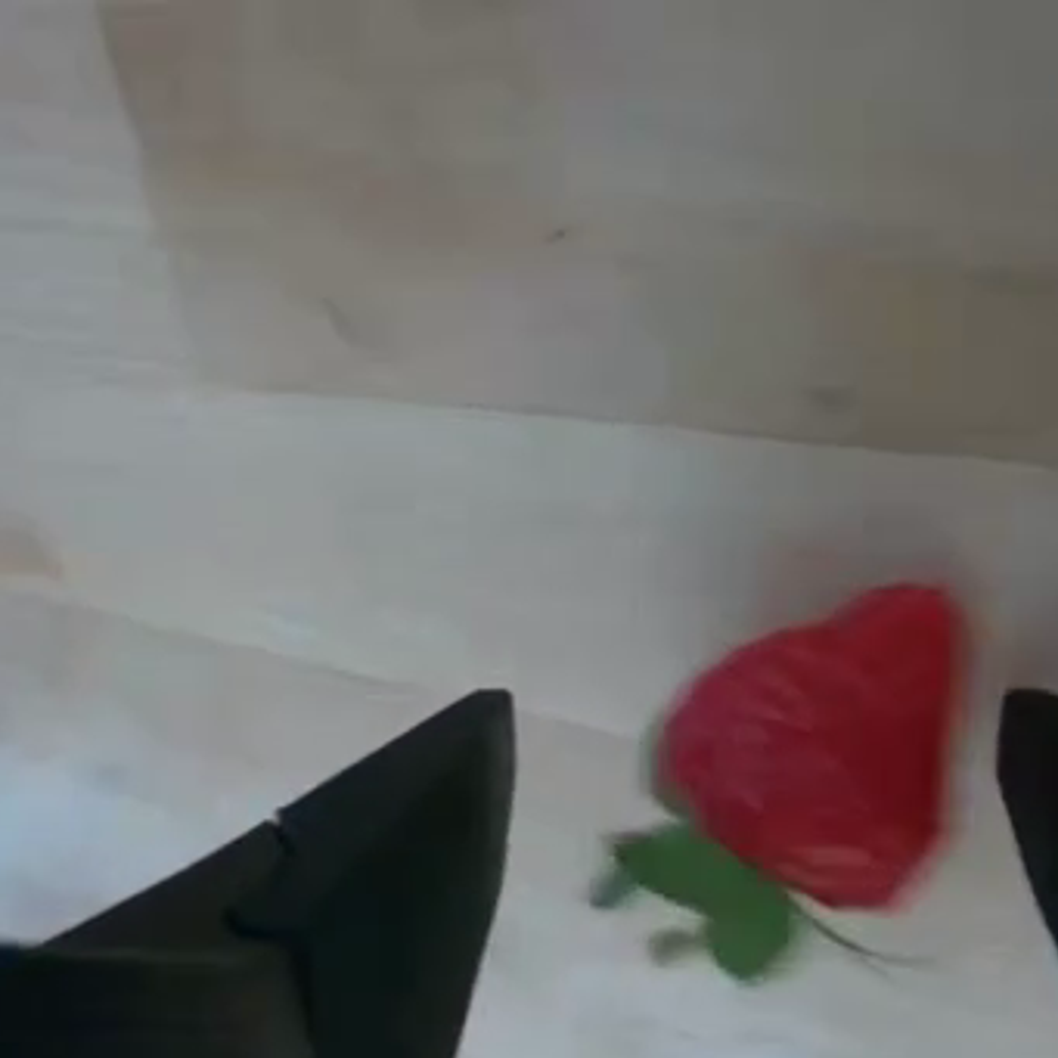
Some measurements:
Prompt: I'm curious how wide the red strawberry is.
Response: About 2.8cm.

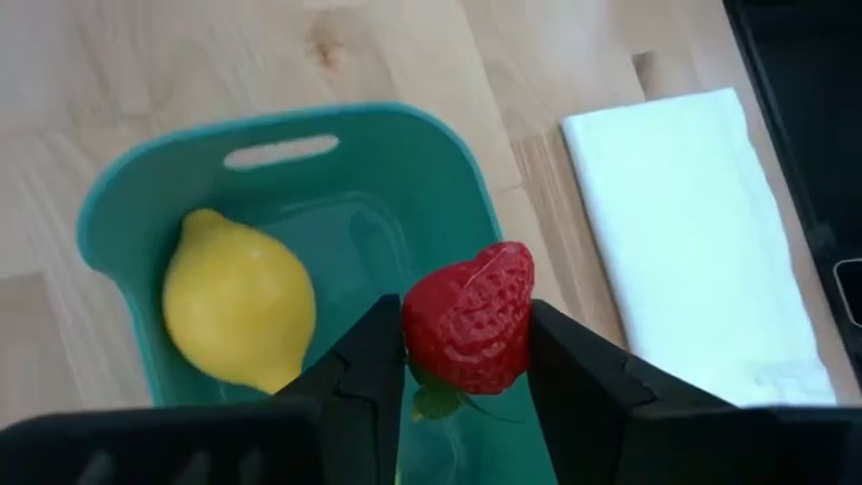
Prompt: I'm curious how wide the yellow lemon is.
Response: About 4.3cm.

